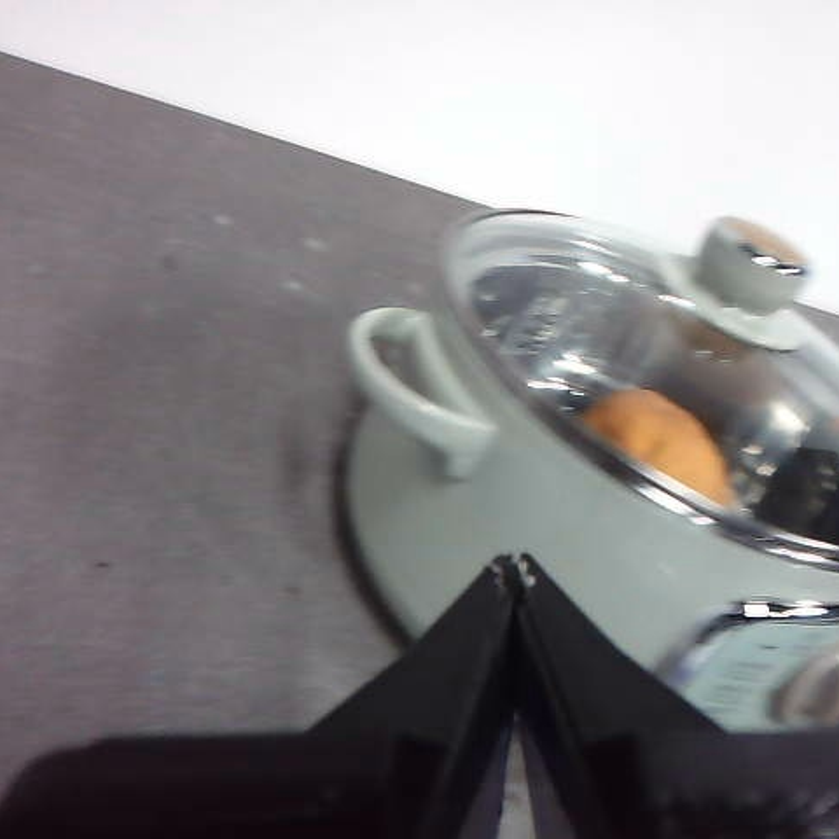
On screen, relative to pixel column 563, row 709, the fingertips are higher.
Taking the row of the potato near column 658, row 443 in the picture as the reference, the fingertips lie below it.
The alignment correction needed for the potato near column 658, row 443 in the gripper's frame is 6.4 centimeters right and 6.1 centimeters down.
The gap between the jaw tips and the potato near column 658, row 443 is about 22.9 centimeters.
